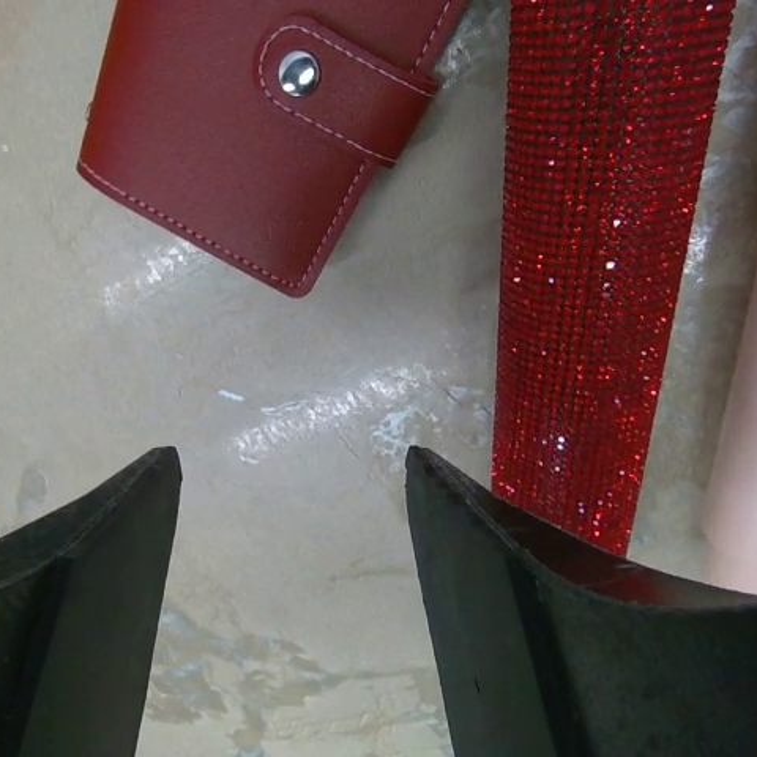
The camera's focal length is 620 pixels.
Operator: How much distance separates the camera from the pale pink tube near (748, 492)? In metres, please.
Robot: 0.155
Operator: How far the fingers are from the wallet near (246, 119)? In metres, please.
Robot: 0.085
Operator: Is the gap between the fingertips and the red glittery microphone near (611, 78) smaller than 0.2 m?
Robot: Yes
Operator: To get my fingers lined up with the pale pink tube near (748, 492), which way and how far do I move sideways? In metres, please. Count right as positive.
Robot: 0.116
